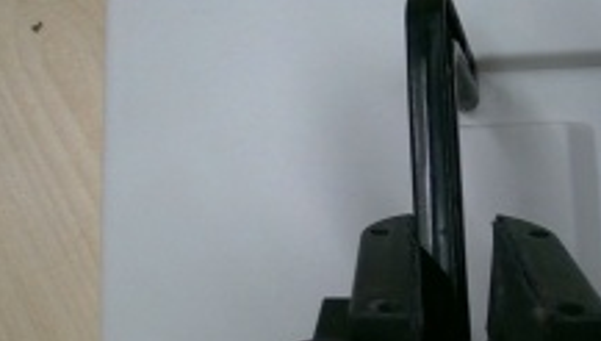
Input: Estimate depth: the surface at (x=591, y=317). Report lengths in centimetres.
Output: 6.6
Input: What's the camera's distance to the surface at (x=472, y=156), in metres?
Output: 0.135
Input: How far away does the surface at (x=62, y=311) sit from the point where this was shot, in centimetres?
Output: 17.2
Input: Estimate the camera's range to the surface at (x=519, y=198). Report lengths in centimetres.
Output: 13.1
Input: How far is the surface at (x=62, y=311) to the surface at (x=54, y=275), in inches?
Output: 0.4
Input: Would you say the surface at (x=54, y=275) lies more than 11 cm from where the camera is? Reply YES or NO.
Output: YES
